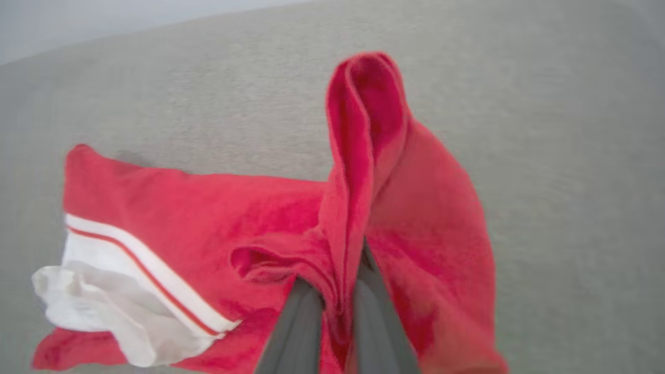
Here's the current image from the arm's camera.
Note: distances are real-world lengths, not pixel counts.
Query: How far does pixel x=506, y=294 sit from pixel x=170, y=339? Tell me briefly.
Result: Around 202mm.
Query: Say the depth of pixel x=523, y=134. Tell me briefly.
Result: Around 190mm.
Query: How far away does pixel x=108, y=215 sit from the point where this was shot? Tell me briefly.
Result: Close to 185mm.
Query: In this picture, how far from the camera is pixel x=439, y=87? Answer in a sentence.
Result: That's 219mm.
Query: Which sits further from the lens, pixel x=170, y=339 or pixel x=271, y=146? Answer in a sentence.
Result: Pixel x=271, y=146 sits farther back.
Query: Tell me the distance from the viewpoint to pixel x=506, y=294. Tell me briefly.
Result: Maybe 153mm.
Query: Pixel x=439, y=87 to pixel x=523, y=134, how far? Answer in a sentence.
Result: My estimate is 75mm.
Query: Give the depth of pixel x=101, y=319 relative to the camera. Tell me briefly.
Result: 155mm from the camera.
